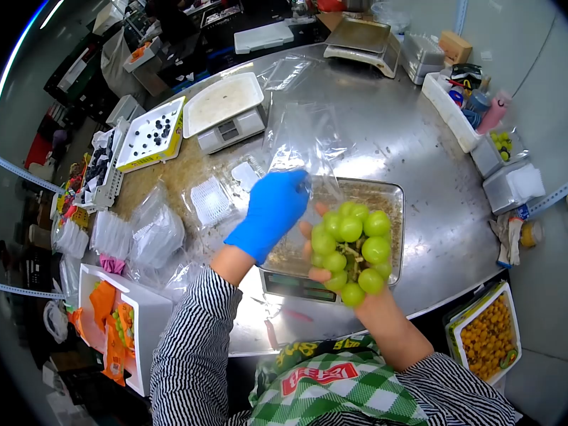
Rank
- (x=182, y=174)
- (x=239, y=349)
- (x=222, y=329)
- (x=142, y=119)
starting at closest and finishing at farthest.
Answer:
(x=222, y=329), (x=239, y=349), (x=182, y=174), (x=142, y=119)

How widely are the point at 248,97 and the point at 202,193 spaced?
1.180 feet

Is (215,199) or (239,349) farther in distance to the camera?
(215,199)

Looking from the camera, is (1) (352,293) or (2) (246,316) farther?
(2) (246,316)

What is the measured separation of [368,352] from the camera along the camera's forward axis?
0.388 m

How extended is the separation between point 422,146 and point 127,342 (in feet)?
4.091

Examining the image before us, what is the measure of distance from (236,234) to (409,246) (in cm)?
49.6

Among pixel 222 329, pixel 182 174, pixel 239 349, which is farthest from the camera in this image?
pixel 182 174

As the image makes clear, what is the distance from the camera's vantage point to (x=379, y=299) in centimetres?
26.4

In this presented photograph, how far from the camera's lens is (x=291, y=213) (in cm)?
28.0

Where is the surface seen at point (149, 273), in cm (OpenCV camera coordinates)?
(-51.8, 22.8, 69.6)

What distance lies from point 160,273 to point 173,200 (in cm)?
27.8

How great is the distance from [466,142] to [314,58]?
74.8 centimetres

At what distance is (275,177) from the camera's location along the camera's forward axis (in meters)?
0.285

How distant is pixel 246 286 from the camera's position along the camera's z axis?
1.982 feet

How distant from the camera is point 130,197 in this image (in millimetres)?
840

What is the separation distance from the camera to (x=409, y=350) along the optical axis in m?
0.254

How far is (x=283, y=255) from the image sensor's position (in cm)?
49.6

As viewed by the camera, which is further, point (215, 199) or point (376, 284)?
point (215, 199)

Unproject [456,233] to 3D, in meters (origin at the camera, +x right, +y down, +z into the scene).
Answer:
(0.519, 0.063, 0.503)

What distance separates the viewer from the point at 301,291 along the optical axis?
1.755 ft

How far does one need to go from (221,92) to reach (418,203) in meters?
0.778

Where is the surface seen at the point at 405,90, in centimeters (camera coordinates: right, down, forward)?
(49.0, -51.3, 68.8)
